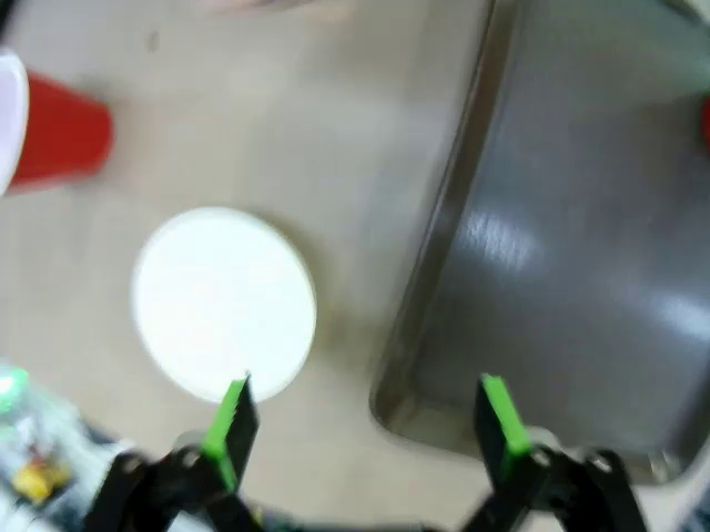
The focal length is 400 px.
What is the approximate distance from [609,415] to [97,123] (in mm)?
428

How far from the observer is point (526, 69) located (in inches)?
8.35

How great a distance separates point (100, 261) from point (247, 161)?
6.01 inches

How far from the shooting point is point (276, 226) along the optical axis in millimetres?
254

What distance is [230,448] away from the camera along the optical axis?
0.334 ft

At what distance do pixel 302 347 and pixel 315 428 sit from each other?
9.9 centimetres

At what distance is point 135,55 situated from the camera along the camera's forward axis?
24.3 centimetres

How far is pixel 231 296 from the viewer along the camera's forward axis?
21.9cm

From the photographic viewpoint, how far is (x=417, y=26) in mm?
218

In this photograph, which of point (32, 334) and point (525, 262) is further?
point (32, 334)

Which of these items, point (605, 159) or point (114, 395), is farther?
point (114, 395)

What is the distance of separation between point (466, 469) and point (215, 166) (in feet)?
0.927

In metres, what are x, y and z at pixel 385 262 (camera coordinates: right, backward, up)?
(0.015, -0.249, 0.008)

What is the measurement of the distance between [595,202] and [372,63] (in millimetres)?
164

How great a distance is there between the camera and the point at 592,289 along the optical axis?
232mm

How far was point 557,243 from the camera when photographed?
230 millimetres

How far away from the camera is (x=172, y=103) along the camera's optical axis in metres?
0.247

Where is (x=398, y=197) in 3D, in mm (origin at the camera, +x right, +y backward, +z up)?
(23, -241, 47)

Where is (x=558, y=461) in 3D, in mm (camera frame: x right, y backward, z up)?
(51, -87, -48)

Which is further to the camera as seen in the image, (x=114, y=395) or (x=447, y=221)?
(x=114, y=395)

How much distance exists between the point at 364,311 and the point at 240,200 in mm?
109
